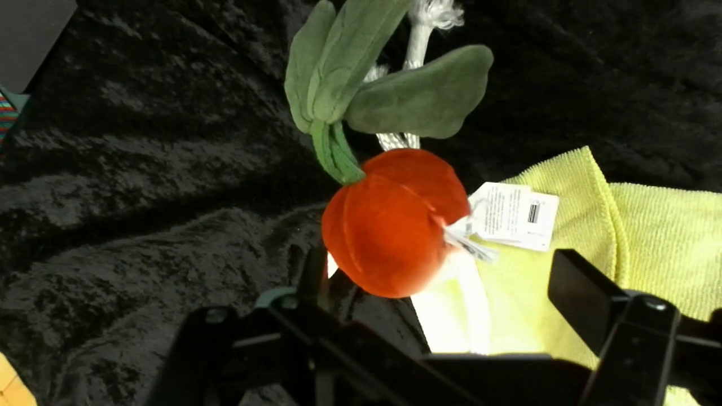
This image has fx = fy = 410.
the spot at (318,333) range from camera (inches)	3.8
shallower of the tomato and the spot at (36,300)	tomato
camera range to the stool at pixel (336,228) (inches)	stool not found
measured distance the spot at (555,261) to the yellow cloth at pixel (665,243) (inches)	3.4
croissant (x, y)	not in this picture
